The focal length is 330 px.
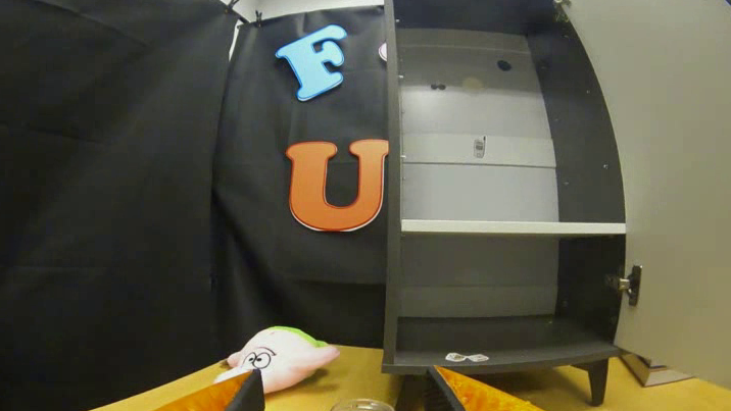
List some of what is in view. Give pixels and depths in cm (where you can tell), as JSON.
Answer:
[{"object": "cabinet door", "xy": [683, 164]}, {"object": "plush toy", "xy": [280, 356], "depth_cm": 49.9}]

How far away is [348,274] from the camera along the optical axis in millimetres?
865

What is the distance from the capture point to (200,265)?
878 mm

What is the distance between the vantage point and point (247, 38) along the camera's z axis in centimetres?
105.0

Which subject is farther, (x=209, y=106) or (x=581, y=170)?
(x=209, y=106)

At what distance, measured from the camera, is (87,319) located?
557 mm

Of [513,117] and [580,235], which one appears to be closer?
[580,235]

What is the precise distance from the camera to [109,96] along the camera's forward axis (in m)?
0.637

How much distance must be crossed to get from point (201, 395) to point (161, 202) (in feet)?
2.828

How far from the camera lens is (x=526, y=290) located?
2.007 feet

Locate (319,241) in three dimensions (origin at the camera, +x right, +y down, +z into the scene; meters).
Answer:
(-0.129, 0.112, 0.893)

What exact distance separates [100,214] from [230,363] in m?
0.540

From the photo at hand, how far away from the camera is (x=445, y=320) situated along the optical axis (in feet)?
1.969

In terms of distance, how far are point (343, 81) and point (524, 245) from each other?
0.757 meters

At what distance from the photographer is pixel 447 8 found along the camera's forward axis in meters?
0.593

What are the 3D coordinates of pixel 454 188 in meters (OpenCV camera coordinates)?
(0.187, -0.043, 0.665)

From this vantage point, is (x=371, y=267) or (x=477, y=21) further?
(x=371, y=267)

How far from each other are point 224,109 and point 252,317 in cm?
78.4
